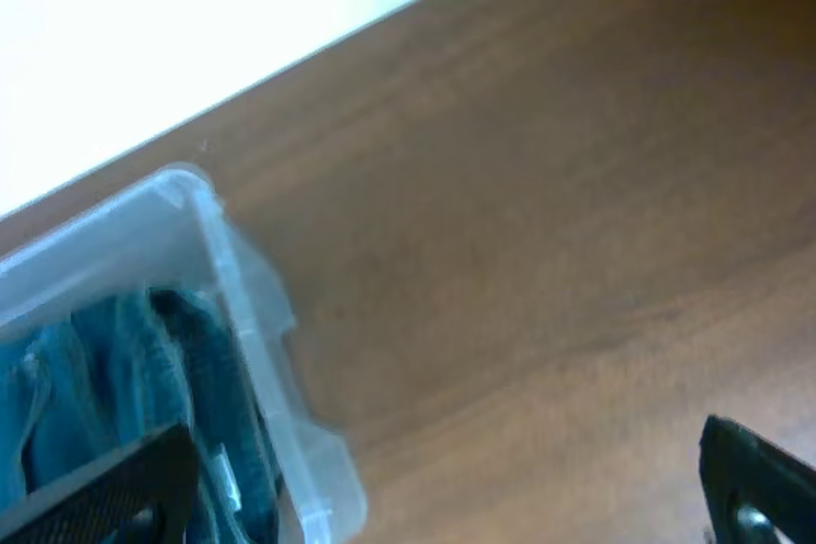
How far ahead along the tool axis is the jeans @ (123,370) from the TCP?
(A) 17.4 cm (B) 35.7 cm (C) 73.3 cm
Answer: (A)
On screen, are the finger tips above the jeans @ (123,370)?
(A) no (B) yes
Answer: (A)
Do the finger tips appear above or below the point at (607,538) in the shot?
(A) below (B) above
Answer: (B)
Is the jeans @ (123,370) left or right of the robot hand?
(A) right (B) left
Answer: (B)
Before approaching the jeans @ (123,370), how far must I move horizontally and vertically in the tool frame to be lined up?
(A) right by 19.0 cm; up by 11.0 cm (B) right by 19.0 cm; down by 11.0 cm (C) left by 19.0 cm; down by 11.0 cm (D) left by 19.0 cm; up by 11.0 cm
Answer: (C)
